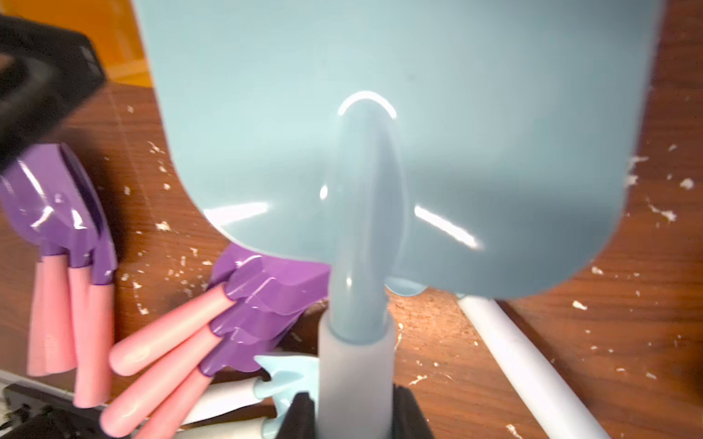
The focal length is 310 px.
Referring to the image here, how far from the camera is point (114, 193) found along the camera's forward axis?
268 mm

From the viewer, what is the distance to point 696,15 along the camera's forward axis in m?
0.161

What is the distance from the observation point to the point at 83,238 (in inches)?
9.65

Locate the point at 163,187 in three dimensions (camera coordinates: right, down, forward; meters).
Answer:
(-0.160, -0.025, 0.254)

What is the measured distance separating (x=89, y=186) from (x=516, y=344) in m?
0.331

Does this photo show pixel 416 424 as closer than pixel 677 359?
Yes

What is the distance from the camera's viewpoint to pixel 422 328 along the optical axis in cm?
20.3

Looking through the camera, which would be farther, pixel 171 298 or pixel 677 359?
pixel 171 298

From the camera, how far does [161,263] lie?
260mm

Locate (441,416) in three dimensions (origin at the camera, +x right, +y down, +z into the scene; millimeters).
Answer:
(58, 121, 203)

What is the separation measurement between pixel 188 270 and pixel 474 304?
22.1cm

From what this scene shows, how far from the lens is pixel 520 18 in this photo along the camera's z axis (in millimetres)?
52

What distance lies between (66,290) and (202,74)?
0.990 ft

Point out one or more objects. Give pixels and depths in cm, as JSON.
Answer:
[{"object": "light blue shovel", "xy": [388, 99], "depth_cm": 5.7}]

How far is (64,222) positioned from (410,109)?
314 mm

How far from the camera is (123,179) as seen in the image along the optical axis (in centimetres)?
26.4

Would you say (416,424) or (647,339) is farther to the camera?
(647,339)

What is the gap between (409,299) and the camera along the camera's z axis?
205 mm
